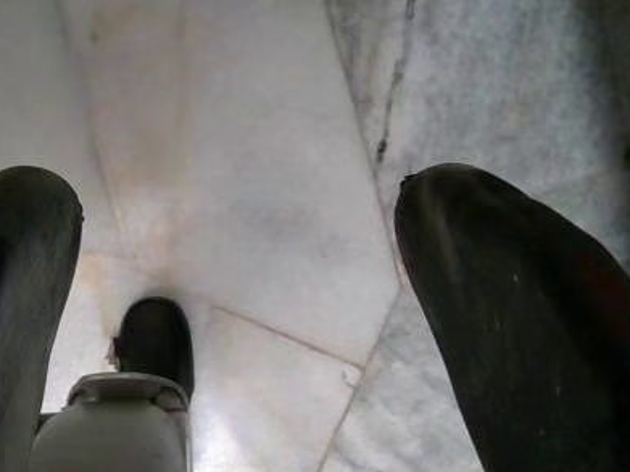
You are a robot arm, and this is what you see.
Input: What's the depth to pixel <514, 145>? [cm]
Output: 68.3 centimeters
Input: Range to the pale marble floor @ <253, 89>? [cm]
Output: 62.9 centimeters
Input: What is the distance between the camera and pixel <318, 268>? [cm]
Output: 64.8 centimeters
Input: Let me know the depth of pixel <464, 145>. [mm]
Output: 673 millimeters
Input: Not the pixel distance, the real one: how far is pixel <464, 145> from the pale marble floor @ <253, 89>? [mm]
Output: 217 millimeters
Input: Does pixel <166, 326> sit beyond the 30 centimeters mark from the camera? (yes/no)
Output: Yes
